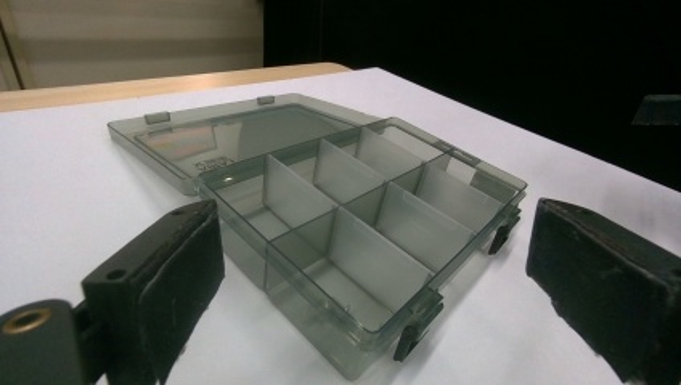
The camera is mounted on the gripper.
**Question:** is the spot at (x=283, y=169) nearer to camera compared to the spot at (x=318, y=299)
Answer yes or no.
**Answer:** No

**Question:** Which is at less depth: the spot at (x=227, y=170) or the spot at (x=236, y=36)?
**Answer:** spot at (x=227, y=170)

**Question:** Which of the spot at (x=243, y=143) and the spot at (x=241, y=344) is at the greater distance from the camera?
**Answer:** spot at (x=243, y=143)

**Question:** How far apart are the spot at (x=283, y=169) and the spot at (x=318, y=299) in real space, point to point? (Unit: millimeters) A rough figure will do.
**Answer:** 94

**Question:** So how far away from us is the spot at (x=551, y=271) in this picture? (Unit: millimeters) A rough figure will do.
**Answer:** 83

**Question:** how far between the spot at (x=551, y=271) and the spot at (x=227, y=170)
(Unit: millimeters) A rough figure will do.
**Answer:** 170

